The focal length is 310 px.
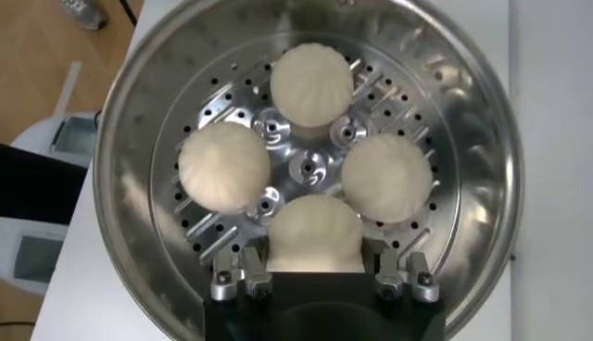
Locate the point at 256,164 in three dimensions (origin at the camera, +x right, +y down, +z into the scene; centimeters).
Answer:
(-3.5, -0.8, 24.6)

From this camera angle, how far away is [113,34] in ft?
4.322

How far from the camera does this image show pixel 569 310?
367 millimetres

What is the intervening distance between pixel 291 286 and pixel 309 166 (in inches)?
5.72

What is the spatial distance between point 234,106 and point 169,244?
0.136m

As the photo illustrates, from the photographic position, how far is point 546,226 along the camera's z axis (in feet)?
1.288

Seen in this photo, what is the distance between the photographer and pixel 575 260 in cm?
38.1

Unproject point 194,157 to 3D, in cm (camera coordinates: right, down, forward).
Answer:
(-8.2, -1.3, 23.8)

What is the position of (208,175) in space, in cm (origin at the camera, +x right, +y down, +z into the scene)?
(-7.0, 0.1, 23.5)

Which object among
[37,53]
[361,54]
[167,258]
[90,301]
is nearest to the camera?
[167,258]

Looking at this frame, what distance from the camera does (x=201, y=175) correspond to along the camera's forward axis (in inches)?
9.26

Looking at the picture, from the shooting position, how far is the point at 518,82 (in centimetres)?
46.2

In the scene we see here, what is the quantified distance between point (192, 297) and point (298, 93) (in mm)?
186

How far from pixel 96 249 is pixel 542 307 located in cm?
56.6

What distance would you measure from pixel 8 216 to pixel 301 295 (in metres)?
0.897

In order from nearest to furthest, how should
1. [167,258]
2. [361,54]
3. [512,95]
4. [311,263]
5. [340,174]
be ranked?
[311,263] → [167,258] → [340,174] → [361,54] → [512,95]

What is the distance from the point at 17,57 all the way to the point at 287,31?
5.118 ft

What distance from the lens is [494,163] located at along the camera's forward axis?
0.224 metres

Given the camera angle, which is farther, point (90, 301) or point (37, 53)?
point (37, 53)

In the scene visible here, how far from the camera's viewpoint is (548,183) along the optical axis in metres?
0.403

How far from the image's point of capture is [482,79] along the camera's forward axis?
22.3 centimetres

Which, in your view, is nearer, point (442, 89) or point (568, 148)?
point (442, 89)

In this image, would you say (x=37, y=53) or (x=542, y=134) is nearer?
(x=542, y=134)
